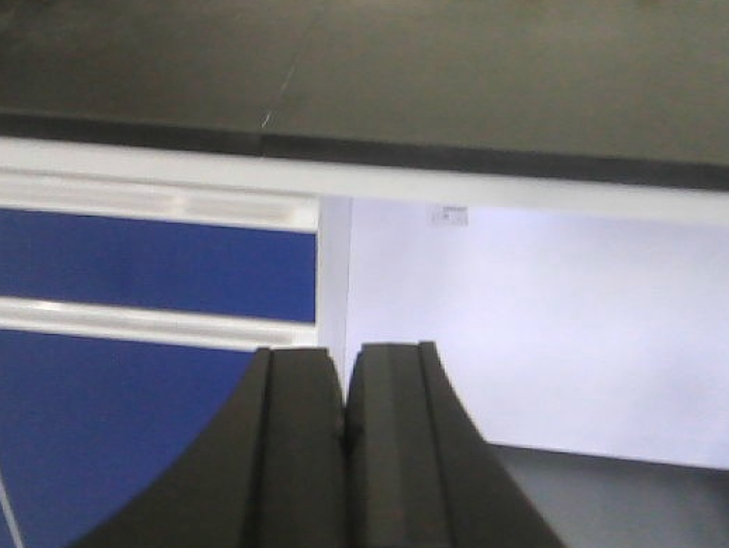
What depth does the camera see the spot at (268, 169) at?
57.7 centimeters
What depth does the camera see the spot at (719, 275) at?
100.8 centimeters
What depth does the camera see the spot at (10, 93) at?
58.9 centimeters
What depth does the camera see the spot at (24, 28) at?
71.9 centimeters
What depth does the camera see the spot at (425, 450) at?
9.3 centimeters
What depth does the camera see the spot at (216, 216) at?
62.4 centimeters
